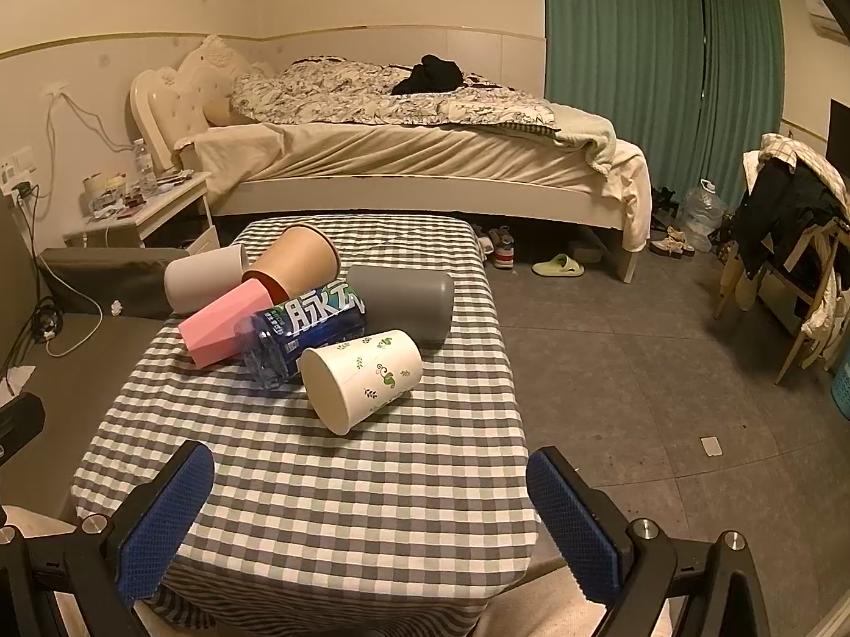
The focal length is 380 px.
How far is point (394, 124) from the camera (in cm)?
122.2
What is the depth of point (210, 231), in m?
1.376
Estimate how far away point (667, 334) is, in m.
1.134
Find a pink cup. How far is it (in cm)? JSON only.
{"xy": [222, 324], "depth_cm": 34.2}
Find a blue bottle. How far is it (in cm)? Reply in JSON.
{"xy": [305, 327], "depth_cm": 31.6}
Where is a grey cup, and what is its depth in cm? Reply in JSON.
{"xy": [402, 303], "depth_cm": 34.6}
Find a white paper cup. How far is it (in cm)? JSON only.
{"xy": [363, 379], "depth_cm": 27.2}
